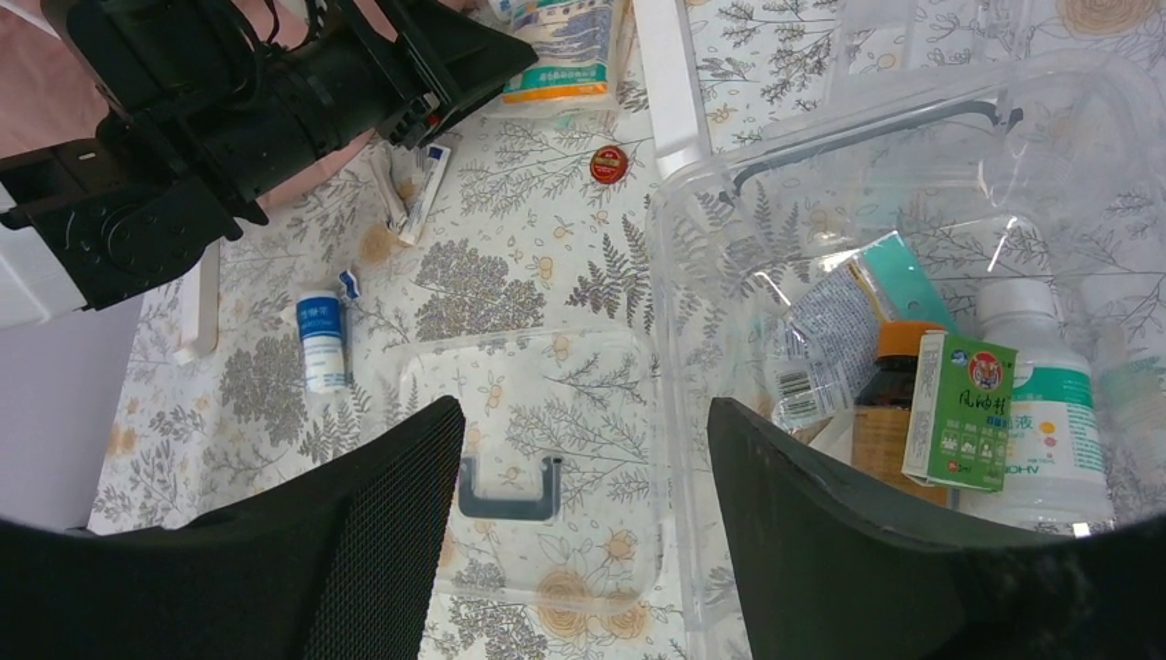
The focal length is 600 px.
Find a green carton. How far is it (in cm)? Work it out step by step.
Pixel: (963, 411)
Endpoints: (950, 487), (972, 339)
Apparent span = sqrt((972 - 950)^2 + (487 - 339)^2) = 150 px
True span: about 5.7 cm
Distance = focal length * true span / apparent span = 600 * 5.7 / 150 = 22.8 cm
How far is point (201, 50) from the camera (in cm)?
27.6
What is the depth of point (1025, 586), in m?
0.046
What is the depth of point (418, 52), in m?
0.334
